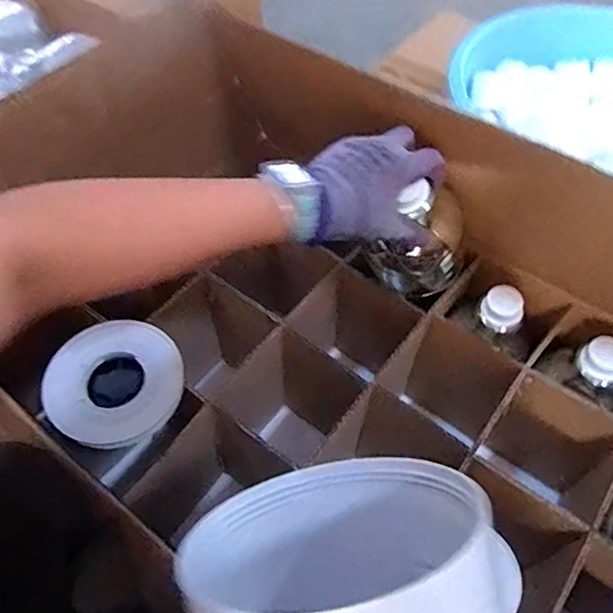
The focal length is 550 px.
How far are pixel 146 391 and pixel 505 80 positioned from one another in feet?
1.82

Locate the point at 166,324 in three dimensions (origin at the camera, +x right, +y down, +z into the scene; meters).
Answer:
(-0.149, 0.019, 0.586)

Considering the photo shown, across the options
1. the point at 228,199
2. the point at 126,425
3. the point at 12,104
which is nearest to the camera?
the point at 228,199

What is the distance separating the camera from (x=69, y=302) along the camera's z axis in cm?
35.7

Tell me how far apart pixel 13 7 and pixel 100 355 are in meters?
0.48

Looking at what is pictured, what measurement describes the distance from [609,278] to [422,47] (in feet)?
1.73

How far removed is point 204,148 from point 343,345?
310 mm

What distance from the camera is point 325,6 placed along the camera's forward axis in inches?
71.89

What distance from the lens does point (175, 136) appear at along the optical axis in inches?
24.44

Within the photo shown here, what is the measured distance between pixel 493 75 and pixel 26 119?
20.51 inches

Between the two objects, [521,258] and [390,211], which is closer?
[390,211]

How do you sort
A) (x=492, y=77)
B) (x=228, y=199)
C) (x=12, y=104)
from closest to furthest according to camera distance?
(x=228, y=199), (x=12, y=104), (x=492, y=77)

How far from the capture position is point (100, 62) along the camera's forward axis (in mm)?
476

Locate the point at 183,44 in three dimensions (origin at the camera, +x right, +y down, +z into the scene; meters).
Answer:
(-0.117, -0.250, 0.526)

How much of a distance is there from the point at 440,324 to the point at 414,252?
10.3 centimetres

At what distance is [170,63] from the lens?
0.53m

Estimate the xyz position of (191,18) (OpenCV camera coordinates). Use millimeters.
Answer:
(-107, -270, 514)

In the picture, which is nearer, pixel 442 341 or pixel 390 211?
pixel 390 211

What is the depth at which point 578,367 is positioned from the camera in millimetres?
572

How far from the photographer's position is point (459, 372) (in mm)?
624

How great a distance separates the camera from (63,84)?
0.46m

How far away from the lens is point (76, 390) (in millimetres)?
509

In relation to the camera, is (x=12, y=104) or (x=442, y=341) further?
(x=442, y=341)
